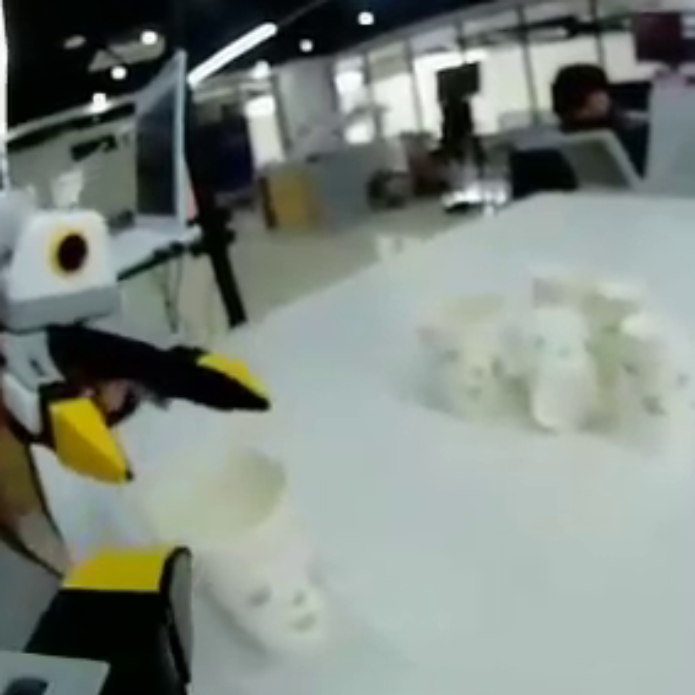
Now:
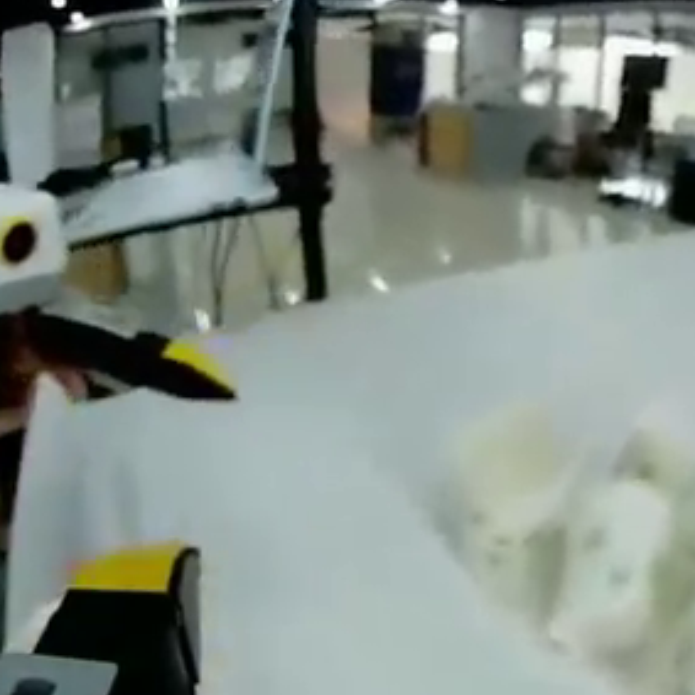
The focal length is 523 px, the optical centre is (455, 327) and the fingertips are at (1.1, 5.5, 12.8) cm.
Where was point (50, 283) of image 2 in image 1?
[104, 293]
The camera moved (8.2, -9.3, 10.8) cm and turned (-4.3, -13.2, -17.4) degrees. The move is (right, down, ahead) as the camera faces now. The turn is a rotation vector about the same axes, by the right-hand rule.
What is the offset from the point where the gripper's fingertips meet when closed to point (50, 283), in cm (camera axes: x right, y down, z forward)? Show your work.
Match in image 1: (104, 293)
Lens distortion: too large to triangulate
Depth by eye ≈ 22.2 cm
Right of the camera ≈ -22.2 cm
Down from the camera ≈ -2.4 cm
Offset = (right, down, depth) − fingertips = (-22.2, -2.4, 22.2) − (1.1, 5.5, 12.8) = (-23.3, -7.9, 9.4) cm
Is that point where the fingertips would close? no
